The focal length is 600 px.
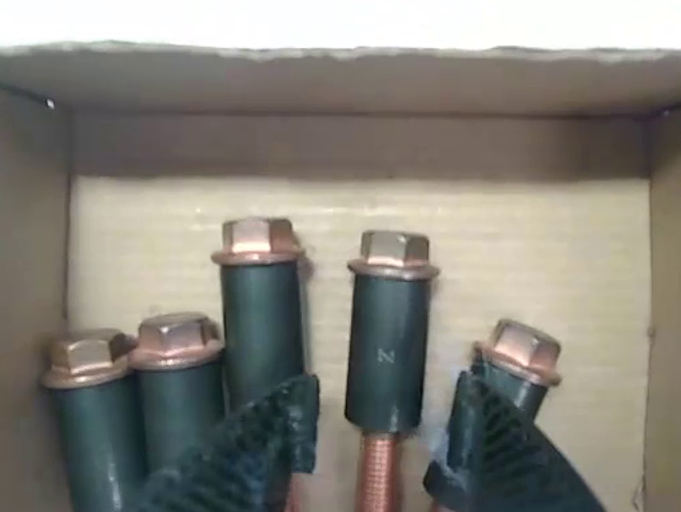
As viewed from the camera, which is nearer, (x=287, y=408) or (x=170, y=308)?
(x=287, y=408)

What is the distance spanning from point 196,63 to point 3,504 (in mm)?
93

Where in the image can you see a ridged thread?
[377, 488]

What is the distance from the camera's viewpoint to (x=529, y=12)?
9.9 cm

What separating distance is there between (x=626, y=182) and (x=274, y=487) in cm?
10.9

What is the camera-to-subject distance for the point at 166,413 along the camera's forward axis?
134 mm

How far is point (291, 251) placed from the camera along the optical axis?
0.432 ft

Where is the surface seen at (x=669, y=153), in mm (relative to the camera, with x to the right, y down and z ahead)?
(75, -24, 136)

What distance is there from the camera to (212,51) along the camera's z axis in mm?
101

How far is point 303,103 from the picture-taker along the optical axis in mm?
136

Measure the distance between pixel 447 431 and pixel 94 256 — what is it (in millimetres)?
95

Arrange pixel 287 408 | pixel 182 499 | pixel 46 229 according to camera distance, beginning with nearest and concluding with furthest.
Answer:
1. pixel 182 499
2. pixel 287 408
3. pixel 46 229

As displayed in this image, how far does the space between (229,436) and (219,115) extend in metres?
0.079

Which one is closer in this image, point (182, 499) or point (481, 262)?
point (182, 499)

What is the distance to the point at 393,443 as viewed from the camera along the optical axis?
136 mm

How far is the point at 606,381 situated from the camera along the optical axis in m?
0.147

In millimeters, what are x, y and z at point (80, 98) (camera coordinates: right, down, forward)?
(-56, -34, 135)

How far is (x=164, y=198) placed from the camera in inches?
5.88
